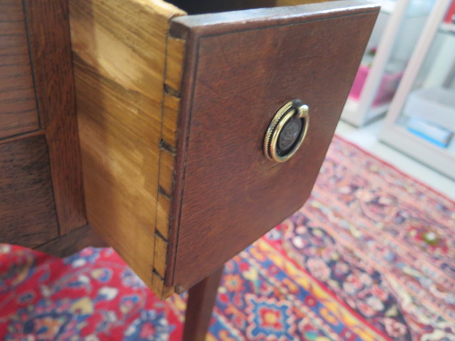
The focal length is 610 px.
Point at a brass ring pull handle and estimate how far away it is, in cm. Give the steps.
Location: (286, 131)
Edges: (272, 160), (301, 101)
Span in the image = √((301 − 272)² + (160 − 101)²) = 66 px
Actual span ≈ 5.3 cm
Depth = focal length × actual span / span in the image = 610 × 5.3 / 66 = 49.0 cm
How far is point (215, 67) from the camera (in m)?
0.42
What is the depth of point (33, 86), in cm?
48.4
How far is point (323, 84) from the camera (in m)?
0.51
